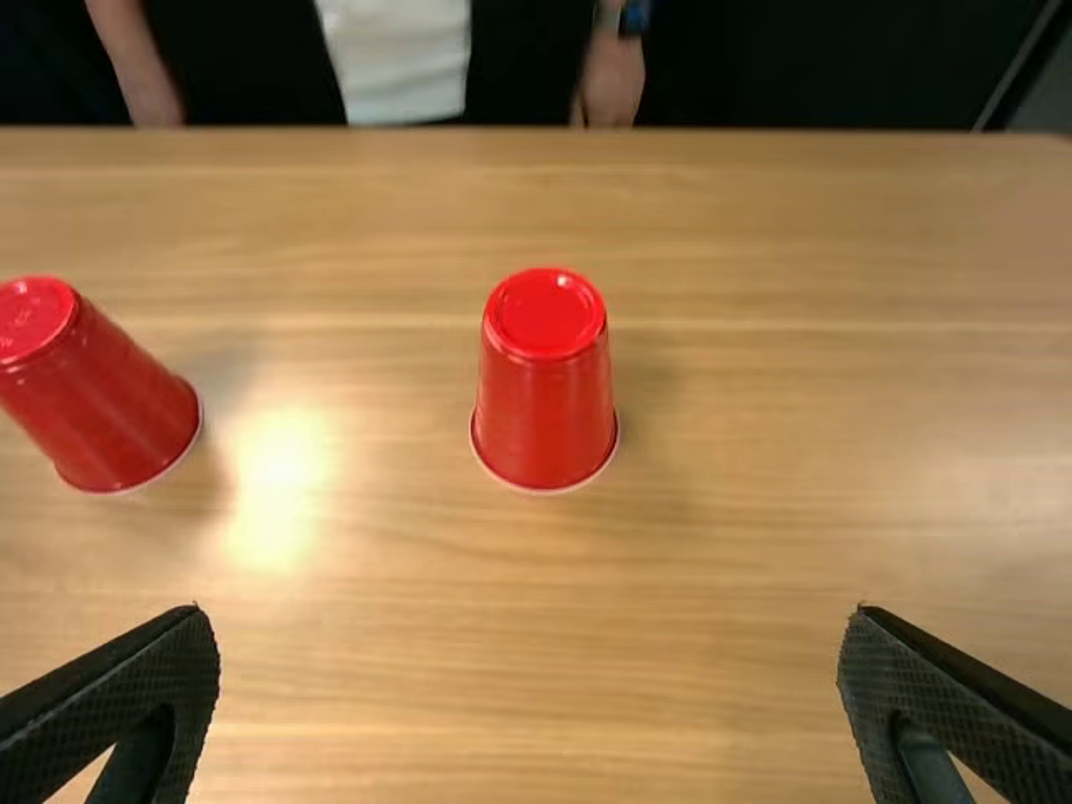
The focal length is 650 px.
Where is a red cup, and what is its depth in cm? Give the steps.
Position in the image: (106, 411)
Edge pixels: (34, 439), (123, 332)
Apparent span = sqrt((123 - 34)**2 + (439 - 332)**2) = 139 px
True span ~ 7.7 cm
Depth = focal length * true span / apparent span = 650 * 7.7 / 139 = 36.0 cm
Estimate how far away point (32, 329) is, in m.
0.332
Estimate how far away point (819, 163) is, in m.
0.567
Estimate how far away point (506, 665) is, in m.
0.345
